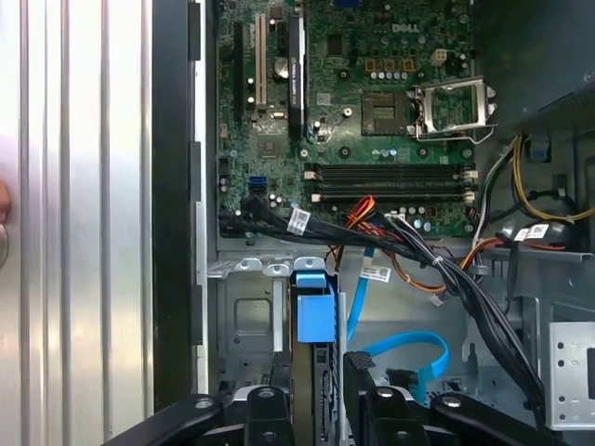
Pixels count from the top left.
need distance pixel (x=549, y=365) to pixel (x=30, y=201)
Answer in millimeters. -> 447 millimeters
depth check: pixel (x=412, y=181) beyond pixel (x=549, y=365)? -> yes
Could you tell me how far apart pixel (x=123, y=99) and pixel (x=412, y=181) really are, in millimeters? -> 294 millimeters
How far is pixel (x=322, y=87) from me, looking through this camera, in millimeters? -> 353 millimeters
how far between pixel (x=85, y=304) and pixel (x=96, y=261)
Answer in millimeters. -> 43 millimeters
